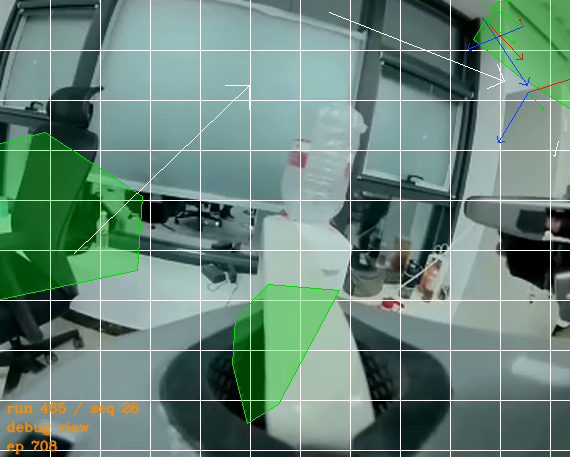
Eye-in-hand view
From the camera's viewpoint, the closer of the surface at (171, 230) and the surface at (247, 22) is the surface at (247, 22).
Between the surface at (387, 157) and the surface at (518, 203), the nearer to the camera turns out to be the surface at (518, 203).
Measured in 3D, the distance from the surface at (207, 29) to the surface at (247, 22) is 24.2 cm.
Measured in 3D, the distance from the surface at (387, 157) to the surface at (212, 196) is 112.9 cm.
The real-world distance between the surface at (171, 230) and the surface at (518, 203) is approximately 190.3 cm.
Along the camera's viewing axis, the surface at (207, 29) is 106.4 cm out.
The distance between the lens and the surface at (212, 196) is 139.1 cm.
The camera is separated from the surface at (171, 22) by 102.0 cm.
